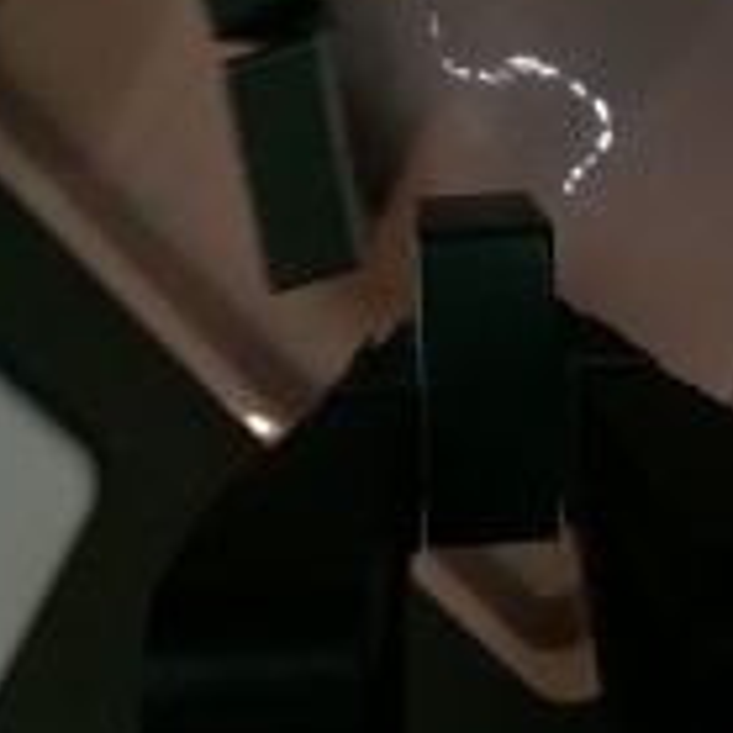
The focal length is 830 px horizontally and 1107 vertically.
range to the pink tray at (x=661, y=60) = 0.19 m
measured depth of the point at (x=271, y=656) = 0.07 m
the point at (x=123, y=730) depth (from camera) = 0.23 m
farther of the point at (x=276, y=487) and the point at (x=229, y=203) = the point at (x=229, y=203)
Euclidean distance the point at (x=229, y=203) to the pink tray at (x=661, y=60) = 0.11 m
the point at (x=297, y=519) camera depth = 0.09 m
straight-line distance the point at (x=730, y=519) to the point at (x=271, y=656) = 0.04 m
